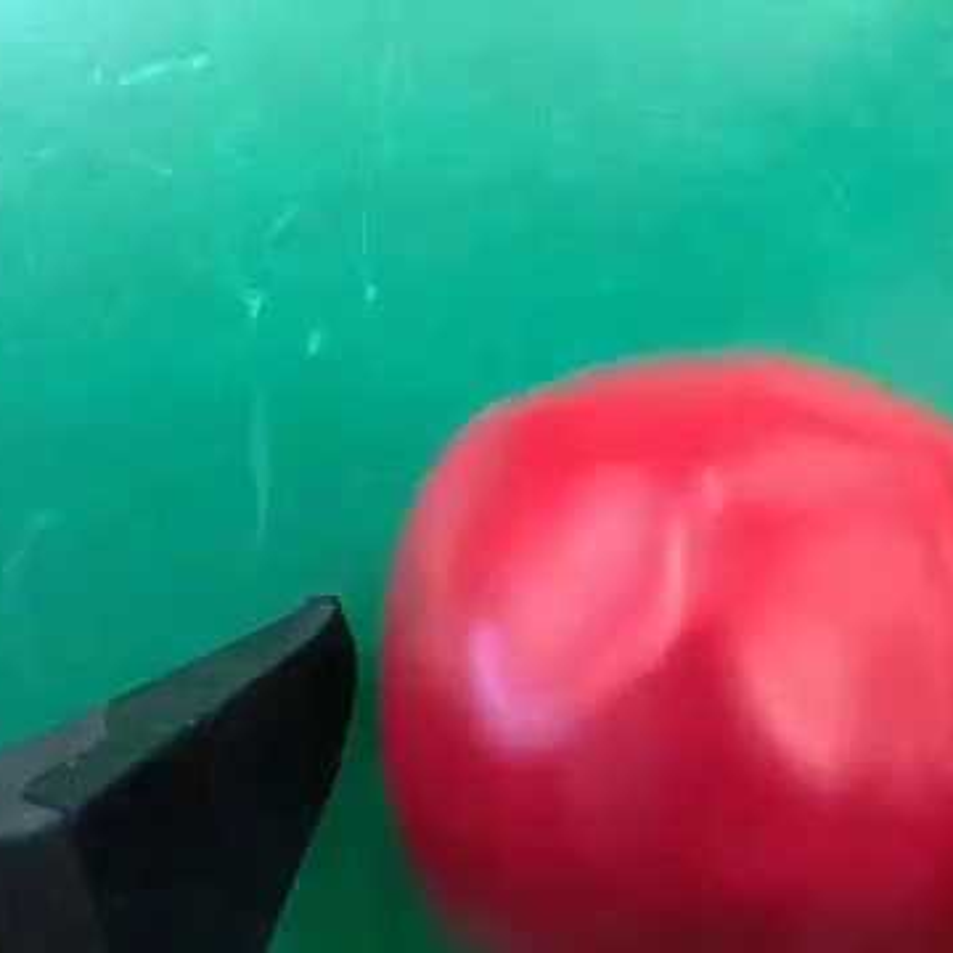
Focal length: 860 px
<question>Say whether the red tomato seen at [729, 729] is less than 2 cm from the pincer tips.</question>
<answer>nope</answer>
